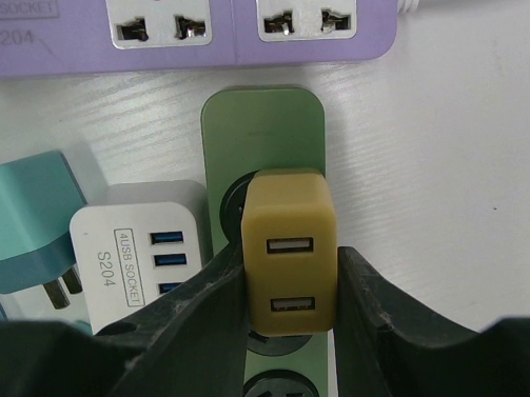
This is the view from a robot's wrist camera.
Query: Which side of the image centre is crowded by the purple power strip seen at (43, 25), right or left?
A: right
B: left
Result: B: left
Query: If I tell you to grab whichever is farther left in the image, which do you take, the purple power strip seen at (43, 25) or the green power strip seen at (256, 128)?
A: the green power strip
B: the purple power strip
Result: B: the purple power strip
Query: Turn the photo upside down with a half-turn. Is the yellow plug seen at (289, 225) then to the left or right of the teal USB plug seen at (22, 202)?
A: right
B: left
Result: B: left
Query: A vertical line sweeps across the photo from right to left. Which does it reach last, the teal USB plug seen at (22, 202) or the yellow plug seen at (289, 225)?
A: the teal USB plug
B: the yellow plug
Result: A: the teal USB plug
